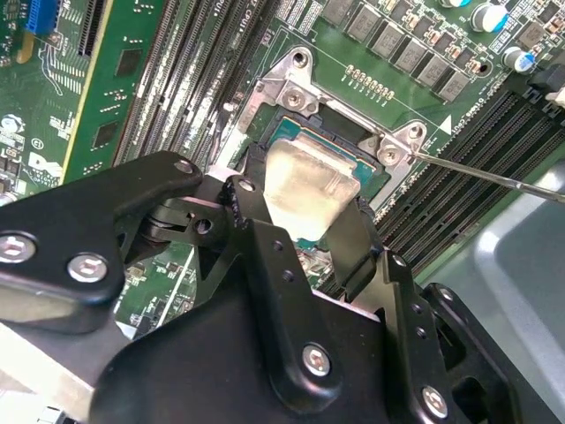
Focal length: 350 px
lens-to-cpu at x=308, y=181 distance - 6in
farther from viewpoint point x=270, y=124 vs point x=177, y=312 - point x=177, y=312
point x=429, y=371–the cpu at x=308, y=181 distance - 3in
more distant of point x=220, y=238 / point x=138, y=199 - point x=220, y=238
point x=429, y=371 depth value - 3in
